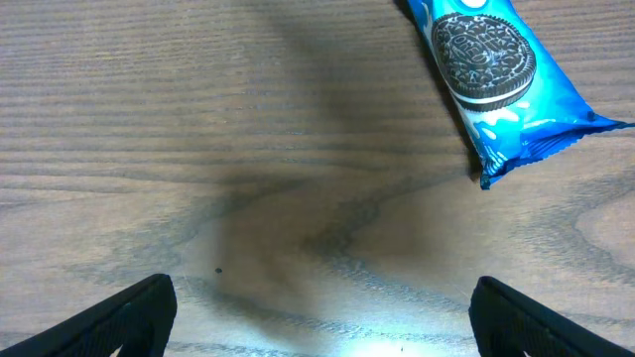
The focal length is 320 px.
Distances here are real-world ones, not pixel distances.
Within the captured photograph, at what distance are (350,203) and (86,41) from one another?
0.572 feet

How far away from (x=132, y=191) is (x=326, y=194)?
0.10 m

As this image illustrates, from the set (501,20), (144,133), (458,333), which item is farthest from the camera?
(144,133)

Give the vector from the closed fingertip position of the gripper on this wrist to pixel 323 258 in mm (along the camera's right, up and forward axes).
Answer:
(2, -5, 64)

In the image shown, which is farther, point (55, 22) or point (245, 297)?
point (55, 22)

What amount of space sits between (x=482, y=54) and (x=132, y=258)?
188 mm

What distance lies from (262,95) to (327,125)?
1.53 inches

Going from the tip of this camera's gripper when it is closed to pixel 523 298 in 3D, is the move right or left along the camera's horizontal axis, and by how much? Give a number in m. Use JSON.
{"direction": "right", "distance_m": 0.050}

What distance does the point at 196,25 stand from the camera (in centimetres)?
17.9

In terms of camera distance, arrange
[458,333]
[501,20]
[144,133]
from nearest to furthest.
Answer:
1. [501,20]
2. [458,333]
3. [144,133]

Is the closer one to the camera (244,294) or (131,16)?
(244,294)

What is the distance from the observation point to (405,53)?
0.564ft

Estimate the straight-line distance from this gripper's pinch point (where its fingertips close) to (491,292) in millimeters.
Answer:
47

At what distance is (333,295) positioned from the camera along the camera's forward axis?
0.513 ft

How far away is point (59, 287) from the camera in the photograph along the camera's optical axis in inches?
6.39

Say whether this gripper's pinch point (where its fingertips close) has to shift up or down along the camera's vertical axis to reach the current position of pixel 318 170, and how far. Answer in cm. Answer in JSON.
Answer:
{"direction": "up", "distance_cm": 3.8}

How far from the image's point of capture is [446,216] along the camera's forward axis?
0.16m

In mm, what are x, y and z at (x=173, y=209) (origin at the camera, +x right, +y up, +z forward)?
(-76, -16, 165)

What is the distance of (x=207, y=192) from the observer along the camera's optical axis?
16.6cm

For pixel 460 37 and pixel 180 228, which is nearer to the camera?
pixel 460 37

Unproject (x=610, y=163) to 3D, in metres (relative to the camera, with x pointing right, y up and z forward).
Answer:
(0.145, 0.008, 0.160)

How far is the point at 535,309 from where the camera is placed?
7.1cm

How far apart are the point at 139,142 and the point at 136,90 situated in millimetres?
29

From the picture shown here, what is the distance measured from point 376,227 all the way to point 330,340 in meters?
0.06

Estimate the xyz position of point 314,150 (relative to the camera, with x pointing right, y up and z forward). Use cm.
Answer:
(-0.4, 1.5, 16.7)

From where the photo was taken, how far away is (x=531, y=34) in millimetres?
127

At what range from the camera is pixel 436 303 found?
0.505 ft
